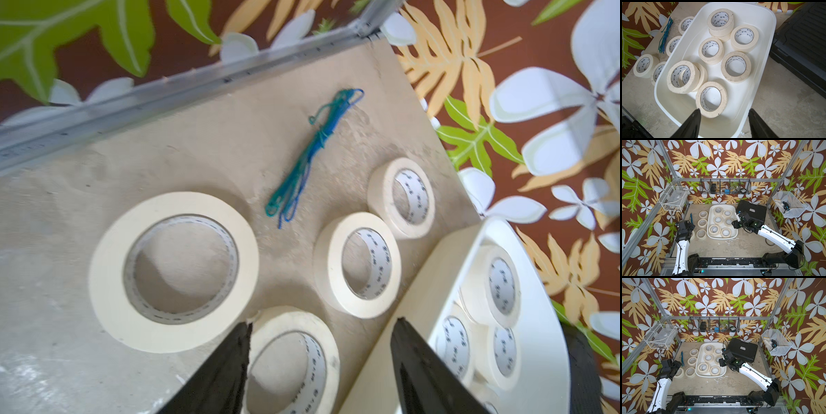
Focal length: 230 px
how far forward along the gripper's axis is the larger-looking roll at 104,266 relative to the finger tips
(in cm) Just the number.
6.4
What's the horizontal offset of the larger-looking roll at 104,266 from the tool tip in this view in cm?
15.5 to the left
